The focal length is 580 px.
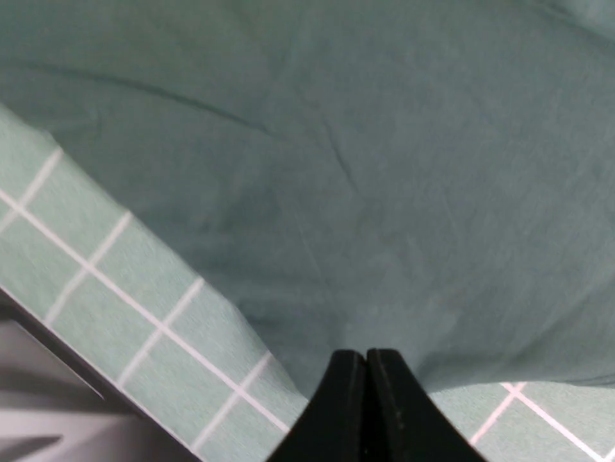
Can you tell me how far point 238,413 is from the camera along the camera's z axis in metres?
0.277

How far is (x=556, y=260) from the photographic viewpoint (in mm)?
246

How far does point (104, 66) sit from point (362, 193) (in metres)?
0.139

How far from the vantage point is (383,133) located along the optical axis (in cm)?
26.1

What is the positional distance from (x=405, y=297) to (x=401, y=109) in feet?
0.277

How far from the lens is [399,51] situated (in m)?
0.259

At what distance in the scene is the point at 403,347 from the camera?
0.260m

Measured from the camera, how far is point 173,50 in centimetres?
28.2

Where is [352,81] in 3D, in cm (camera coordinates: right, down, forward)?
(2.0, -6.7, 26.3)

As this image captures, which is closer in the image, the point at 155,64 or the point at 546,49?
the point at 546,49

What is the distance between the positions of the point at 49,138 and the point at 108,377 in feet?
0.392

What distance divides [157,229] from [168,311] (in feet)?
0.130

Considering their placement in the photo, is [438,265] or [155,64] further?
[155,64]

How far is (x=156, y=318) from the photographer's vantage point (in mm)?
284

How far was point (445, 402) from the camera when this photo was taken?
0.846 feet

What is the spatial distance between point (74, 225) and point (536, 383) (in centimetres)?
22.8

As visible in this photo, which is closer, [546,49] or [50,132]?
[546,49]

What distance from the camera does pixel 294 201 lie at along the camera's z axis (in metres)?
0.270

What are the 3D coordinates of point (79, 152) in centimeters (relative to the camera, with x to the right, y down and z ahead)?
(-11.0, -3.8, 29.1)

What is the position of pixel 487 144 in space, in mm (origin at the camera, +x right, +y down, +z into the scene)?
(79, -38, 251)

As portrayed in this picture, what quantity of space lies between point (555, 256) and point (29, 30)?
0.272 meters
